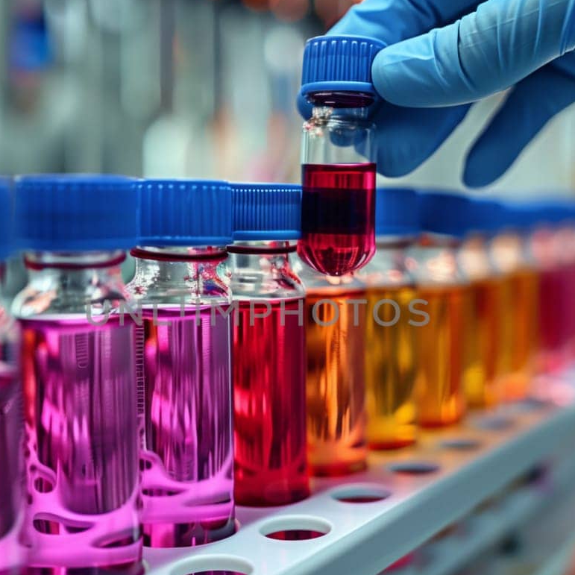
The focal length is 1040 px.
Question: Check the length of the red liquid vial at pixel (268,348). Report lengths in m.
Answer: Around 0.063 m long.

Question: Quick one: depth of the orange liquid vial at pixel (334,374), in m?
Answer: 0.218 m, roughly.

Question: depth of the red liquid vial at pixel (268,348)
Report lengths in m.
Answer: 0.202 m, roughly.

